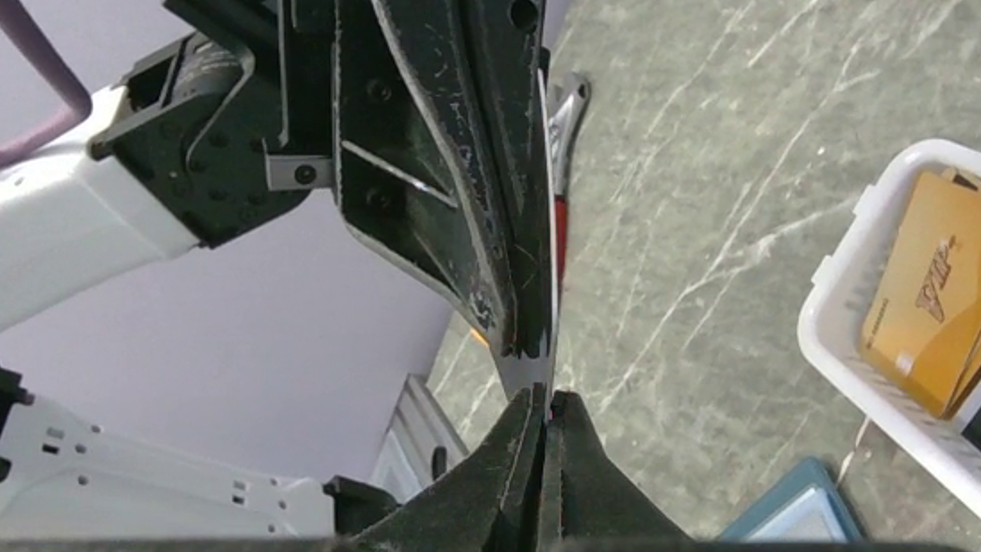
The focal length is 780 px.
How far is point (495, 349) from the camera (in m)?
0.169
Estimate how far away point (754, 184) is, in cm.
46.1
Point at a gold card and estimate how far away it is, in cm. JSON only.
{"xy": [962, 231], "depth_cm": 29.7}
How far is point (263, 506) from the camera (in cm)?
48.4
